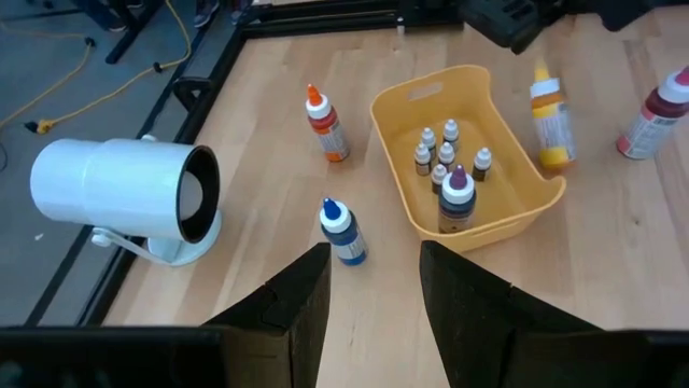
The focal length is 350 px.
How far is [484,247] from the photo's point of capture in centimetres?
37.4

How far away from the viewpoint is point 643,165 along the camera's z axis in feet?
1.25

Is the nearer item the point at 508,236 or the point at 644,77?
the point at 508,236

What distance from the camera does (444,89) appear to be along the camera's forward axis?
41.0 cm

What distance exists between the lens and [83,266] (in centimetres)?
162.1

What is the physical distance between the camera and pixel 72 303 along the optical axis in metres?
1.52

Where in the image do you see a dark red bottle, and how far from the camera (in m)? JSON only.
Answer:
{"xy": [657, 119], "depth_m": 0.340}

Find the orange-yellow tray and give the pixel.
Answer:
(506, 210)

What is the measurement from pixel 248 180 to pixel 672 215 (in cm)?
49.3

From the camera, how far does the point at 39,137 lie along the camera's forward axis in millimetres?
2214

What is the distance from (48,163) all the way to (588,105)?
612 millimetres

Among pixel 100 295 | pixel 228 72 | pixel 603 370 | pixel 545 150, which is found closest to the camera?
pixel 603 370

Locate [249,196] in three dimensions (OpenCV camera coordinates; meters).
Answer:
(-0.135, -0.001, 0.479)

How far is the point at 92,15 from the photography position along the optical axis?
8.744 ft

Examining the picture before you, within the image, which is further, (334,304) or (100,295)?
(100,295)

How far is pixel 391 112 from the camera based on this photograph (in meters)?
0.43

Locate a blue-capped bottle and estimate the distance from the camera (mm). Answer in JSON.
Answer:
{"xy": [343, 233], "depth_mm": 329}

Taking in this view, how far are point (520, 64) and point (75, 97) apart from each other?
288.7cm

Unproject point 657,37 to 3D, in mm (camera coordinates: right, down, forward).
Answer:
(422, -219, 472)

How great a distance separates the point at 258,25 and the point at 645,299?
71.8 cm
